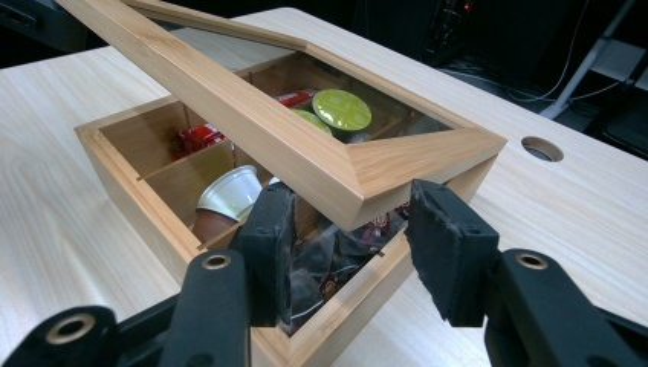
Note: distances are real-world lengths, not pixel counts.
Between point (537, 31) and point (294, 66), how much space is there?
5.480ft

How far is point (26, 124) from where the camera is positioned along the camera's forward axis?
34.7cm

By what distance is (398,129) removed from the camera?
0.281 m

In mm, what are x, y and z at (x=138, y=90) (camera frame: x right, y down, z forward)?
(-230, -115, 411)

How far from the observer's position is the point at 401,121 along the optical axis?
0.285 m

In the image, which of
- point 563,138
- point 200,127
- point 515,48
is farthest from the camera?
point 515,48

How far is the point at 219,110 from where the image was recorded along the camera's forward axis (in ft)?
0.411

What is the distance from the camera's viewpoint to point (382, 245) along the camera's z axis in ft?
0.683

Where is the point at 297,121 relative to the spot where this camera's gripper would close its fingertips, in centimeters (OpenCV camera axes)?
(-1.9, -3.0, 1.7)

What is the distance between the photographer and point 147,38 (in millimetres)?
163

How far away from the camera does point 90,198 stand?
0.286 meters

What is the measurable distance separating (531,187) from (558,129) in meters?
0.156

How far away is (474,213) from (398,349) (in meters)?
0.178

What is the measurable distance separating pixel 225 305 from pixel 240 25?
0.305 meters

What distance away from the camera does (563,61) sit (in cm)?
173.9

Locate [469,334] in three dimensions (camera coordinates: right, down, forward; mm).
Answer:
(104, 107, 235)

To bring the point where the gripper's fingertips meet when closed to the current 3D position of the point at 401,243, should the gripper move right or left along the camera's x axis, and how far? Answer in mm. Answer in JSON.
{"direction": "right", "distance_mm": 36}

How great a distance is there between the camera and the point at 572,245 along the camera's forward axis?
30.3 centimetres

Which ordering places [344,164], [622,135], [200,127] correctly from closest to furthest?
1. [344,164]
2. [200,127]
3. [622,135]

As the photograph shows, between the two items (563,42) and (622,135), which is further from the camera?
(563,42)

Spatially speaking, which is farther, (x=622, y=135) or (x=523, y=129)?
(x=622, y=135)

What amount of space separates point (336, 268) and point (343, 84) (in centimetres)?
18.4

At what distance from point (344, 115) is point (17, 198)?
0.286 meters

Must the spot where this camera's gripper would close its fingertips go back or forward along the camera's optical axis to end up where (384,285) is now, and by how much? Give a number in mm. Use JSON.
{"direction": "forward", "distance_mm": 84}

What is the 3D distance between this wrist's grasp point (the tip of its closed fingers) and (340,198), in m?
0.020

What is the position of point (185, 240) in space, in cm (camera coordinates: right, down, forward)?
(-7.5, 3.1, 18.0)
